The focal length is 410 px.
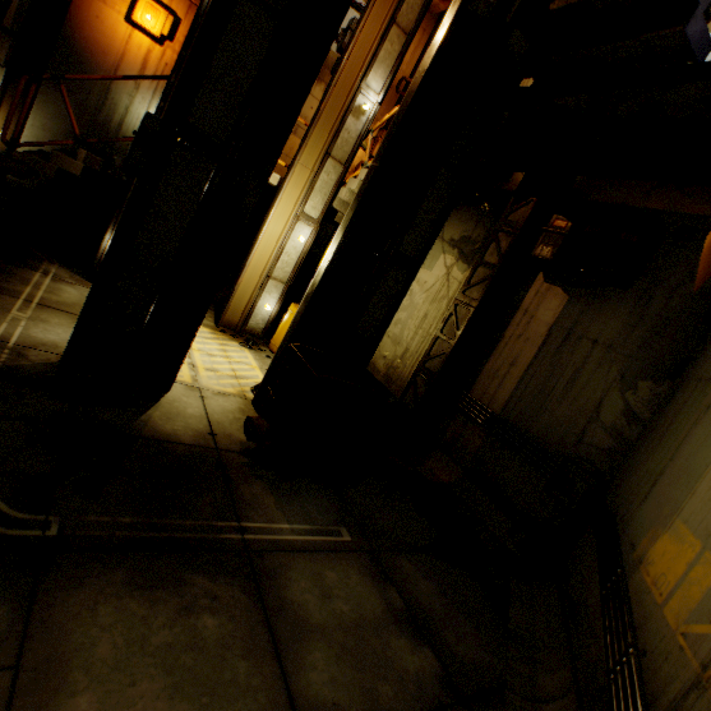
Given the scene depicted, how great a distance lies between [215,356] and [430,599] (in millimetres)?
5224

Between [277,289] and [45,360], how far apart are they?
532 cm

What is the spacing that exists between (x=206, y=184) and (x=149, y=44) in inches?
277

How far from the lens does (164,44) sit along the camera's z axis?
28.6ft

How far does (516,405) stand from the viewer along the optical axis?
6583mm

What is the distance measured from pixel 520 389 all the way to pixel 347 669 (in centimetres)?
473

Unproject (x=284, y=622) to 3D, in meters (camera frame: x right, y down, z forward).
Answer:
(-0.55, 2.03, 3.27)

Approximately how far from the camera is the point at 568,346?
20.2 feet

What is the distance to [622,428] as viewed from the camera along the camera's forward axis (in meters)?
5.32

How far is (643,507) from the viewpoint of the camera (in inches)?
159

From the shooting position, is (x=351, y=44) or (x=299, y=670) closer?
(x=299, y=670)

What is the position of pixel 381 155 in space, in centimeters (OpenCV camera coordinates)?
(36, -282, 555)

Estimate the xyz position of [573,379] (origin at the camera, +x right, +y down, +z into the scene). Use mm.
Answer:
(3225, 333, 5974)

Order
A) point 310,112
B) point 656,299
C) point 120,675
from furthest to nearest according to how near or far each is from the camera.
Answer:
point 310,112
point 656,299
point 120,675

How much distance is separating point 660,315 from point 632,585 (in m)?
3.49

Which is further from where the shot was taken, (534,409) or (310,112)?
(310,112)

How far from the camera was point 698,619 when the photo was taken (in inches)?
104

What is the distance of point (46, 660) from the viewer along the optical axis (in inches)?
92.8

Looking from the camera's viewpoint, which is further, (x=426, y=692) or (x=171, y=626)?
(x=426, y=692)

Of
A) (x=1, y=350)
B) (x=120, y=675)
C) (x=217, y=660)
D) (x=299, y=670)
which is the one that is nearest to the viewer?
(x=120, y=675)

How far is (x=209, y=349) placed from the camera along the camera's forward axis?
772 centimetres

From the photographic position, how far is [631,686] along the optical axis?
9.05 feet

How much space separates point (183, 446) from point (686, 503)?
4840 mm
